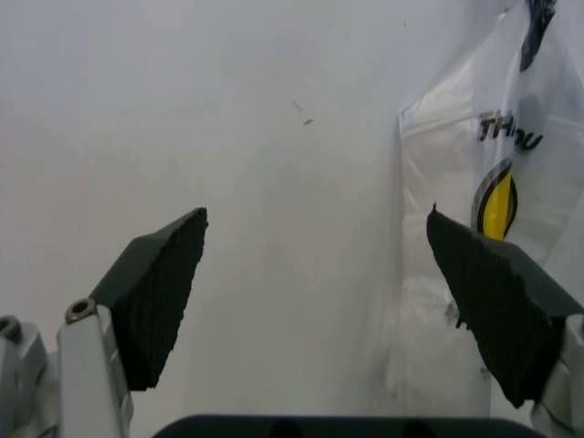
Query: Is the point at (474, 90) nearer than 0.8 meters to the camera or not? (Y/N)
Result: Y
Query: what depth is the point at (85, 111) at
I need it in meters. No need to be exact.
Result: It's 0.32 meters away.
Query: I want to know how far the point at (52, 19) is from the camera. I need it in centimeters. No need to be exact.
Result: I'd say 30 centimeters.
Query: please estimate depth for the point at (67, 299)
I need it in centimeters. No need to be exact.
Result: The camera is 36 centimeters from the point at (67, 299).
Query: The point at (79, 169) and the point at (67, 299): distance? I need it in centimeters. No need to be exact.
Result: ~13 centimeters
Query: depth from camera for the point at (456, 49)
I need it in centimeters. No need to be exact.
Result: The point at (456, 49) sits about 37 centimeters away.
